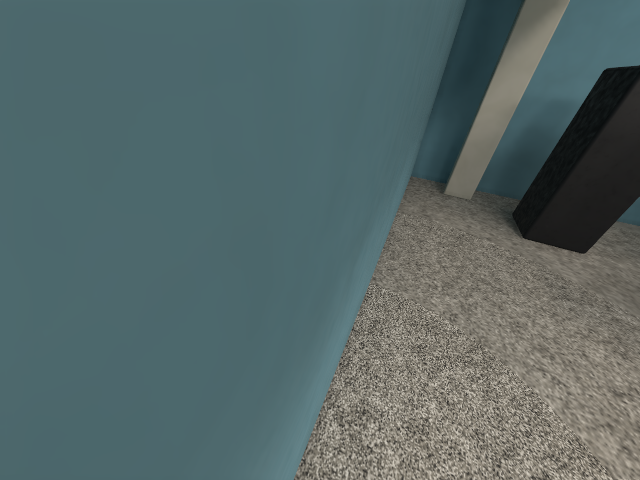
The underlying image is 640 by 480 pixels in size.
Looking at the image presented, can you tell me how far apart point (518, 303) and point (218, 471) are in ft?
7.30

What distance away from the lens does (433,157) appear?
3.58 m

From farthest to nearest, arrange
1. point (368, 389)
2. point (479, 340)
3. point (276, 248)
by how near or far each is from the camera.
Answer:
point (479, 340) > point (368, 389) > point (276, 248)

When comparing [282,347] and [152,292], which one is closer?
[152,292]

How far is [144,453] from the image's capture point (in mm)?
114

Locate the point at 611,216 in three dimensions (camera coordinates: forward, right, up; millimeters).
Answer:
(2132, 2616, 211)

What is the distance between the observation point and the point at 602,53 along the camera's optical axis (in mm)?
2460

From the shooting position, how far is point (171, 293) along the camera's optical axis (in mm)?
99

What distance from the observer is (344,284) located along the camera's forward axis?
571 millimetres

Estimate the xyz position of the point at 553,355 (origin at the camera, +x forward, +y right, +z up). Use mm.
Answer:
(1441, 1417, -701)

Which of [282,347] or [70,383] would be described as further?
[282,347]

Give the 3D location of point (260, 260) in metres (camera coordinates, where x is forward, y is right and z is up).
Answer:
(0.160, -0.040, -0.014)

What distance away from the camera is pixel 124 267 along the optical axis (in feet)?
0.26

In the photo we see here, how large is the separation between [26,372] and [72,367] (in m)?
0.01

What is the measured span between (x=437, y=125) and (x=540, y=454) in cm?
351.5

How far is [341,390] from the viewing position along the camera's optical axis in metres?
1.19

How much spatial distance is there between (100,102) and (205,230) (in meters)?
0.06

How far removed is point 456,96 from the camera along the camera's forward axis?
310.8cm

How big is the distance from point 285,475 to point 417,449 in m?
0.69

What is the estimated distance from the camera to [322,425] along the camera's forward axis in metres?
1.06

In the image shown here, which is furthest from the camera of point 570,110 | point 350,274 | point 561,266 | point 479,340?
point 570,110

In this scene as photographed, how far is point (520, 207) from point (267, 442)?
137.95 inches

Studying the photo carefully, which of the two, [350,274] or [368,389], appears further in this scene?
[368,389]
